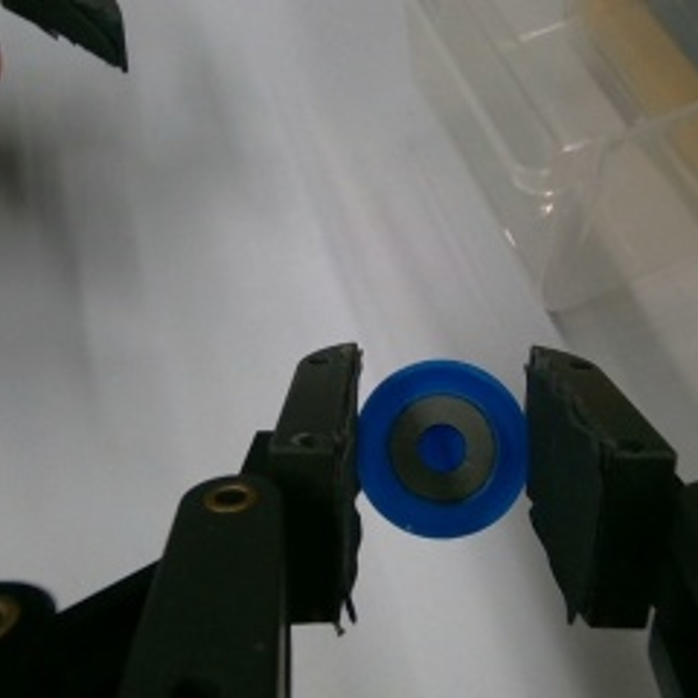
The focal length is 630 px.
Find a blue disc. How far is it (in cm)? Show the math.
Position in the image: (443, 423)
Edge pixels: (442, 362), (442, 536)
Size in the image = 536 − 362 = 174 px
Actual size ≈ 2.3 cm
Distance = focal length × actual size / size in the image = 630 × 2.3 / 174 = 8.3 cm
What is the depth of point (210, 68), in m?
0.289
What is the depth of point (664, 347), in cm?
21.9
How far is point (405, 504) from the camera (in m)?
0.085
